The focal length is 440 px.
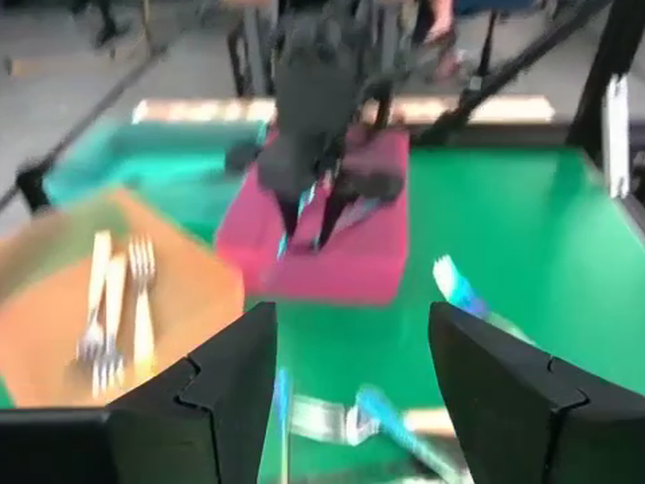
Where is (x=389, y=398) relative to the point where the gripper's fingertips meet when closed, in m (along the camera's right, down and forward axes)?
(0.047, 0.110, 0.250)

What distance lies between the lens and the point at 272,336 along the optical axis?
93 mm

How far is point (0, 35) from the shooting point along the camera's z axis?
4229mm

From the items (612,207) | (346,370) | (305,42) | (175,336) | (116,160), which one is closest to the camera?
(305,42)

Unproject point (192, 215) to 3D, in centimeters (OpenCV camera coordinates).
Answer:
(-16.3, -3.3, 54.3)

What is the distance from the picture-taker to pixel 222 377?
0.221ft

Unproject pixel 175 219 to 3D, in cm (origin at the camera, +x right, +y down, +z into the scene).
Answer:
(-18.6, -2.8, 54.5)

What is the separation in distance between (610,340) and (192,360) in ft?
1.42

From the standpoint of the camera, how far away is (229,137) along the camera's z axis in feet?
2.20

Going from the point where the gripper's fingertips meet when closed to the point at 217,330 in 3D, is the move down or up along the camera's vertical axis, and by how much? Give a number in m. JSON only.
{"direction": "down", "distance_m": 0.057}

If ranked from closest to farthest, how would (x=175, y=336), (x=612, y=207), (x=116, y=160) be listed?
1. (x=175, y=336)
2. (x=612, y=207)
3. (x=116, y=160)

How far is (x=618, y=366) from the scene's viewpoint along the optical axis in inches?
14.72

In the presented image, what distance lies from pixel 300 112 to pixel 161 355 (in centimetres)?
21.9

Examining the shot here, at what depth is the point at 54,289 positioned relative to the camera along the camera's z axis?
46.7cm

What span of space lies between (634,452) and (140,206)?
1.639 feet

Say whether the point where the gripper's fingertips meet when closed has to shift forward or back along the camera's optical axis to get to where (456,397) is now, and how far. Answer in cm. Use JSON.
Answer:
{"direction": "back", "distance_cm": 1.9}

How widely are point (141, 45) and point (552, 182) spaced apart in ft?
13.44

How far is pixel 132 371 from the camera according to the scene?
330 mm

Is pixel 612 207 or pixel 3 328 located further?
pixel 612 207

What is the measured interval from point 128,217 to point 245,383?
49.6 centimetres

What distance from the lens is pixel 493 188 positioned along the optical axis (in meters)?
0.58

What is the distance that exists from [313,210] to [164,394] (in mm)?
480

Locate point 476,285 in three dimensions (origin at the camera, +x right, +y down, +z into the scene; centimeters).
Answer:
(15.9, 4.5, 45.2)

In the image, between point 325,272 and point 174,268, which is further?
point 174,268

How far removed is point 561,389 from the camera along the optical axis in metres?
0.06

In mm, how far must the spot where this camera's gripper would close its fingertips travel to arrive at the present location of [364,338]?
308

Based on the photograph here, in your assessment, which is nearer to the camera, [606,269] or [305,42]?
[305,42]
